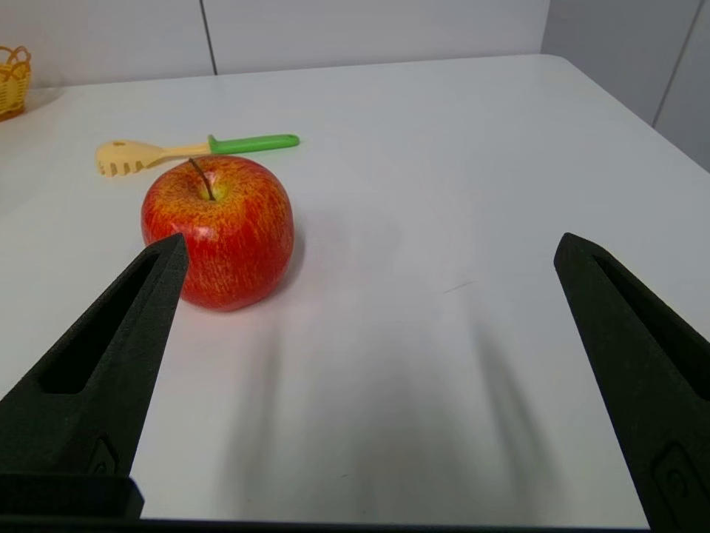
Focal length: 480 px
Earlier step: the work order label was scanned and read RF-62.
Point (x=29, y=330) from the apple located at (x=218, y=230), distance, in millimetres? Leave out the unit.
122
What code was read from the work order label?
The work order label read RF-62.
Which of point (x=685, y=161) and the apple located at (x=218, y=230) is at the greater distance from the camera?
point (x=685, y=161)
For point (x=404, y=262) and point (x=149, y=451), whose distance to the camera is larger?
point (x=404, y=262)
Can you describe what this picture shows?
A black gripper is open over a white table holding a red apple, a toy-like utensil with a green handle, and part of a yellow basket at the left edge.
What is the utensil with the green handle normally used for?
It is normally used for serving or stirring food.
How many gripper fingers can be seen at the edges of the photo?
Two gripper fingers
